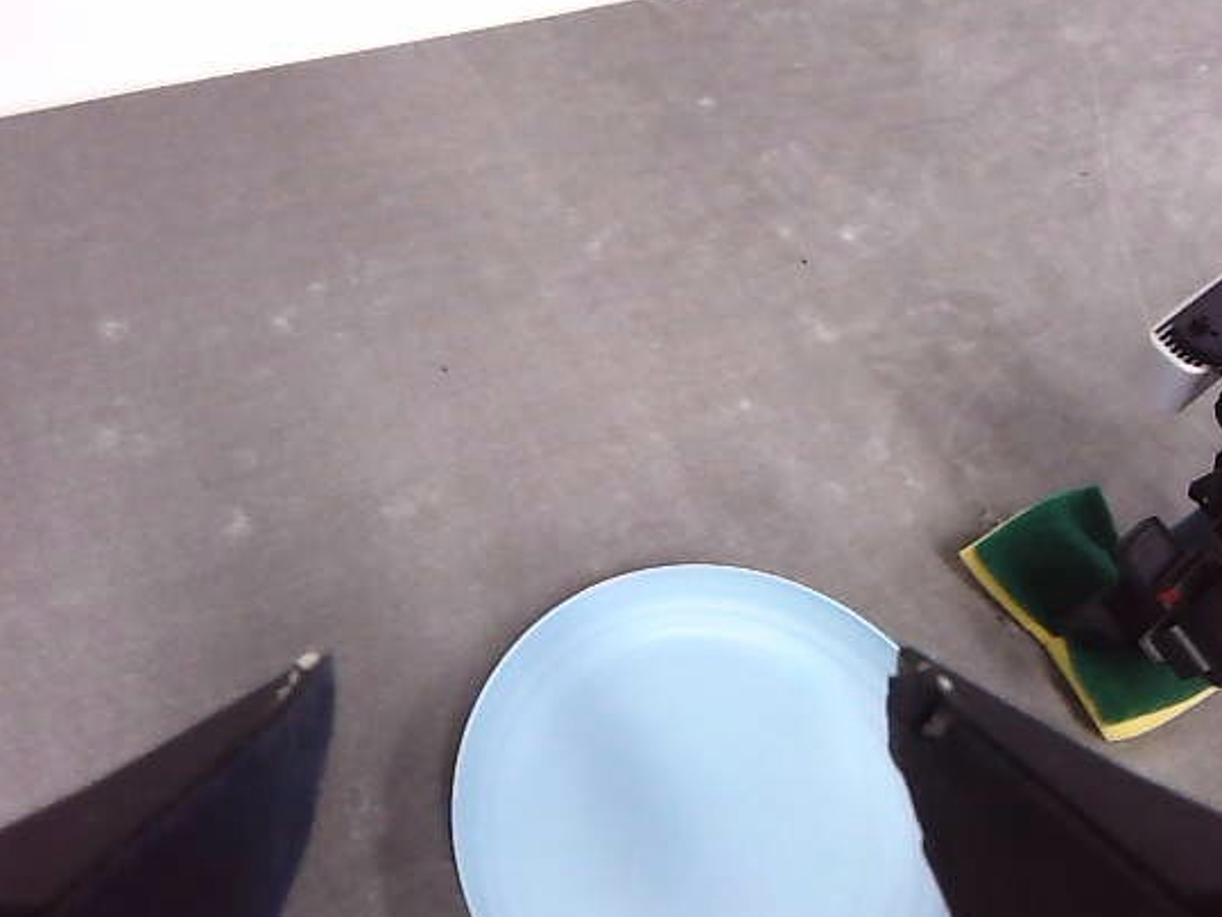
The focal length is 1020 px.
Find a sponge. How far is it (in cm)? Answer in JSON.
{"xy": [1044, 562], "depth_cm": 45.1}
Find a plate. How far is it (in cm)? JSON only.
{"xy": [689, 841], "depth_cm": 39.1}
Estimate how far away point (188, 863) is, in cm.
9.4
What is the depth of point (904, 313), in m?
0.590
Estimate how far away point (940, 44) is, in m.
0.770
